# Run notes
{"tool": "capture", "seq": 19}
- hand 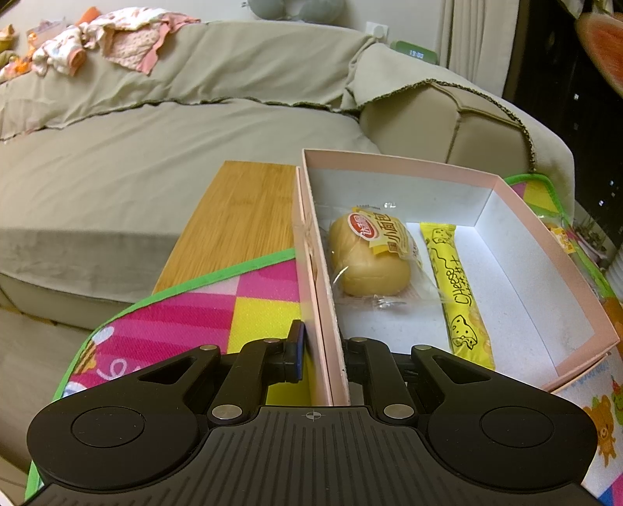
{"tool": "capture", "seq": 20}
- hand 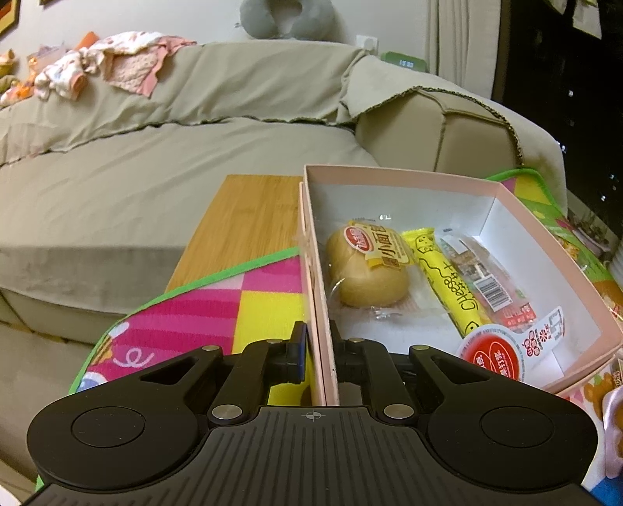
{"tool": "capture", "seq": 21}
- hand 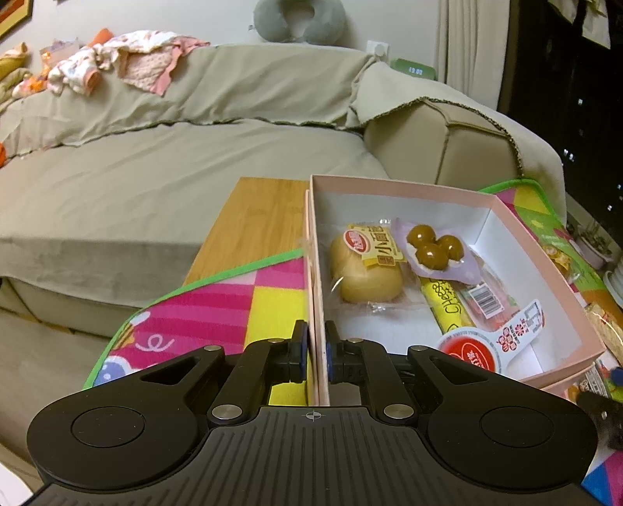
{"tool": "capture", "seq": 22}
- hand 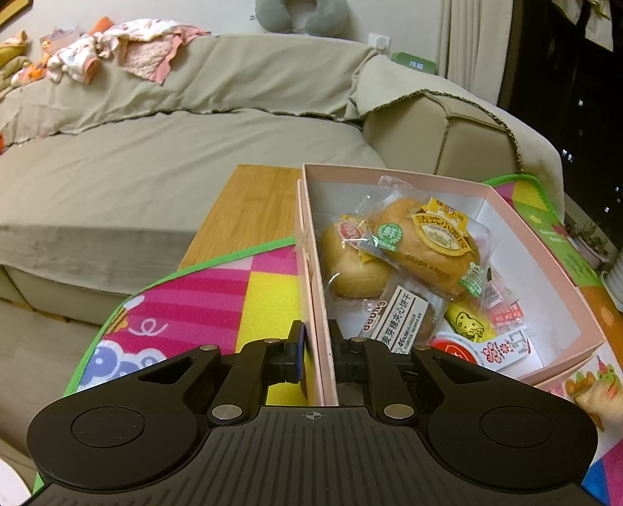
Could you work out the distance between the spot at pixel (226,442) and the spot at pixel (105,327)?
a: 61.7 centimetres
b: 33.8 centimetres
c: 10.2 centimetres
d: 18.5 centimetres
d

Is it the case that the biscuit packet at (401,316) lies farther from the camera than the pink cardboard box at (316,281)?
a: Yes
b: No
a

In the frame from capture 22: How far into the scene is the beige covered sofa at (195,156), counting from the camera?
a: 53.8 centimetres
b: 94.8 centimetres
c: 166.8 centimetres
a

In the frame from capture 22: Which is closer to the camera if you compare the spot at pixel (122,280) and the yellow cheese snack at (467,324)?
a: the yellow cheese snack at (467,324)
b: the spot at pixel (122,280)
a

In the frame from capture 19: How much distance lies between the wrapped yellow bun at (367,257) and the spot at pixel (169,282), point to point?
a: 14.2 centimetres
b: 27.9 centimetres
a

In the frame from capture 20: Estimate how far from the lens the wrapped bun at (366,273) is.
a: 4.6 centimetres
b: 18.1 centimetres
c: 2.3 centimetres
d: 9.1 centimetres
b

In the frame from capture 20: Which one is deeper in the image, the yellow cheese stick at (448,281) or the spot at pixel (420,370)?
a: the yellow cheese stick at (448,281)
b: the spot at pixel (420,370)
a

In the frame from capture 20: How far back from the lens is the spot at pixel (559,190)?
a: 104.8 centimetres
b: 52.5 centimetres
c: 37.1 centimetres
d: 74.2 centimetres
c

